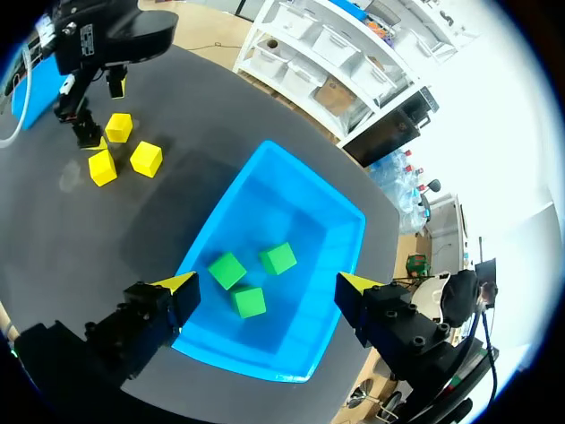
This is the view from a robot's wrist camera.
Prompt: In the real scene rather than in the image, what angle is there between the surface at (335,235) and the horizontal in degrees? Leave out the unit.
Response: 83

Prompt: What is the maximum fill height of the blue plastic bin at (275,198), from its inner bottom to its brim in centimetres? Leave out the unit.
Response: 7

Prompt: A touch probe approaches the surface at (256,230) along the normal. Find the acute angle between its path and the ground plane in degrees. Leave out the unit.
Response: 89

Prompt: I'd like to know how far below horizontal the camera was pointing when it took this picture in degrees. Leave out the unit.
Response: 58

